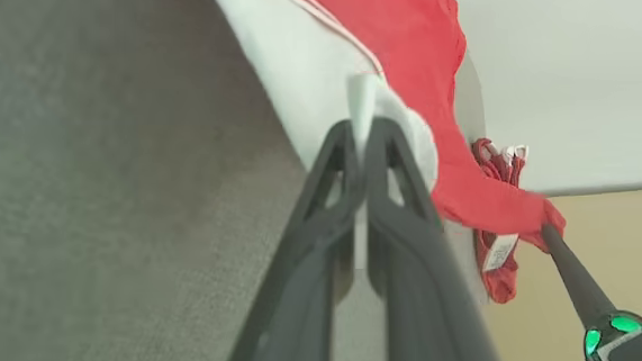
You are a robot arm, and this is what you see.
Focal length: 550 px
am i right that the point at [491, 10] is further from camera than the point at [92, 81]
=> Yes.
Taking depth into account, what's the distance between the point at [3, 309] and the point at [567, 111]? Measure in m.
=> Straight-line distance, the point at [3, 309] to the point at [567, 111]: 1.018 meters.
How far does the point at [81, 1] lie from the point of view of this shot? Measure in m.
=> The distance from the camera to the point at [81, 1] comes out to 0.199 meters.
Camera-to-point at [3, 309] range? Measure in m.
=> From where the picture was taken, the point at [3, 309] is about 0.182 meters away.
Is the point at [567, 111] further away from the camera than the point at [142, 292]?
=> Yes.
What distance is the point at [105, 358] from the camera at? Measure in m.
=> The point at [105, 358] appears at a camera distance of 0.215 meters.
